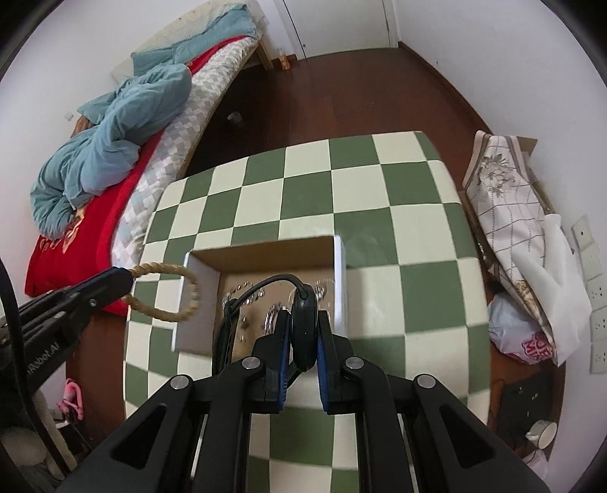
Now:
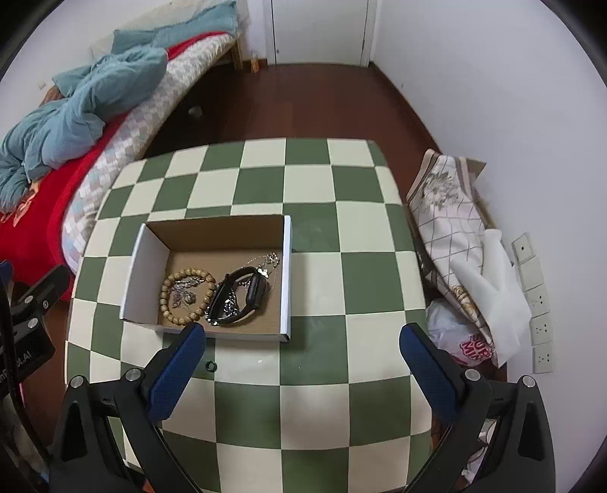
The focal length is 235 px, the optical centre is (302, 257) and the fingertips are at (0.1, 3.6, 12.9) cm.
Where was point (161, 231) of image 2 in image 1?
[209, 258]
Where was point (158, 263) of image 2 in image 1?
[209, 287]
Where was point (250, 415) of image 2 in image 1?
[304, 435]
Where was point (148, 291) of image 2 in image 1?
[201, 317]
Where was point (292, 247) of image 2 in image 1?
[346, 264]
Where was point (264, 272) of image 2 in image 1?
[318, 294]
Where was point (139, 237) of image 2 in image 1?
[186, 265]
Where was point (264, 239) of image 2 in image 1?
[315, 259]
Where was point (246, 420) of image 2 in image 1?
[300, 439]
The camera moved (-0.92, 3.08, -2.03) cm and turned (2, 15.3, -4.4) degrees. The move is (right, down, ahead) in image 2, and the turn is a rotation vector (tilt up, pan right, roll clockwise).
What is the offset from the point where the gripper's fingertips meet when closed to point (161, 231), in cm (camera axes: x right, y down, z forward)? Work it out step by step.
Same point in image 1: (209, 258)
Lens distortion: too large to triangulate
Estimated depth ~ 25.7 cm
Right of the camera ~ -17.7 cm
Down from the camera ~ -3.3 cm
Offset = (right, down, depth) - fingertips = (-17.7, -3.3, 25.7) - (0.1, 3.6, 12.9) = (-17.8, -6.9, 12.8) cm
Would closing now pinch that exact spot? no
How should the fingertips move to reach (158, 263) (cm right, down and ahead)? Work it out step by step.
Same point in image 1: (209, 287)
Lens distortion: too large to triangulate
Estimated depth ~ 27.1 cm
Right of the camera ~ -19.2 cm
Down from the camera ~ 0.8 cm
Offset = (right, down, depth) - fingertips = (-19.2, 0.8, 27.1) - (0.1, 3.6, 12.9) = (-19.3, -2.8, 14.2) cm
Would closing now pinch that exact spot? no
